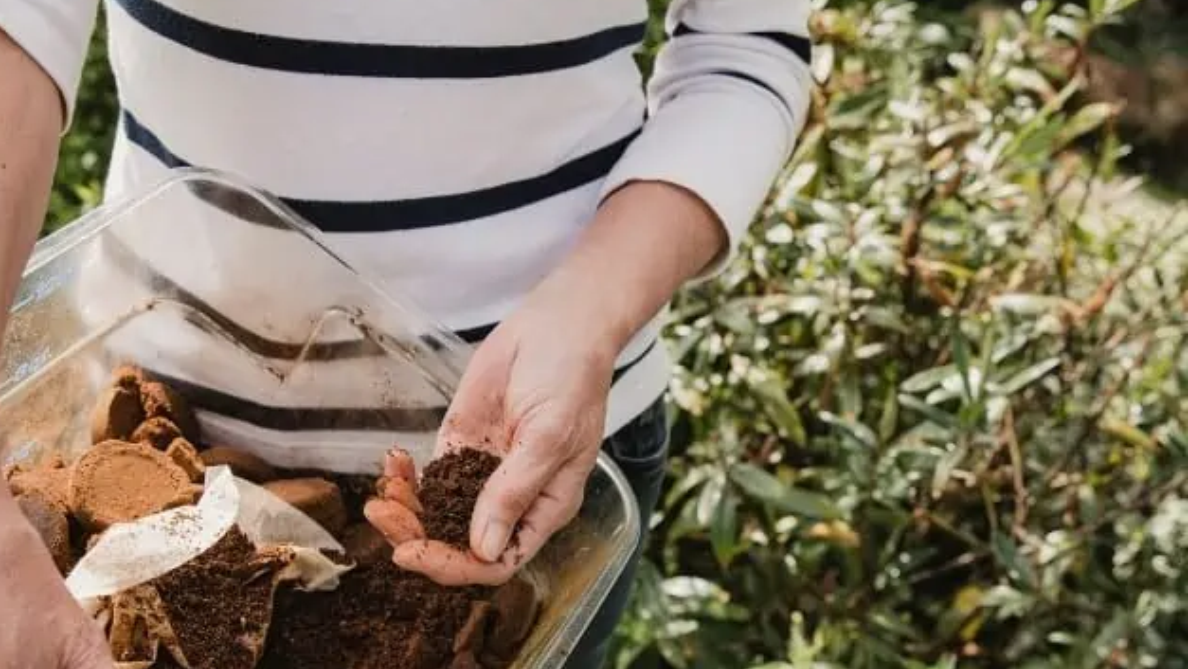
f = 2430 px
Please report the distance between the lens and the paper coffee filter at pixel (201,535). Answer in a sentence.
Along the camera's viewing axis, the paper coffee filter at pixel (201,535) is 0.987 metres out.

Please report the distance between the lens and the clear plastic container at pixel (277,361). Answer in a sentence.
Along the camera's viewing axis, the clear plastic container at pixel (277,361) is 1.125 metres out.

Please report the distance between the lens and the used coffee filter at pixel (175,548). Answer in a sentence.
Along the camera's viewing axis, the used coffee filter at pixel (175,548) is 0.976 metres out.

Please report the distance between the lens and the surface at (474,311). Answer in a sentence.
Along the camera's viewing axis, the surface at (474,311) is 1.132 metres out.

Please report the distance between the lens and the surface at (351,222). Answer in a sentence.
Along the camera's viewing axis, the surface at (351,222) is 1.096 metres out.

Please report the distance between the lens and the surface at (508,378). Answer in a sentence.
Along the camera's viewing axis, the surface at (508,378) is 1.047 metres out.

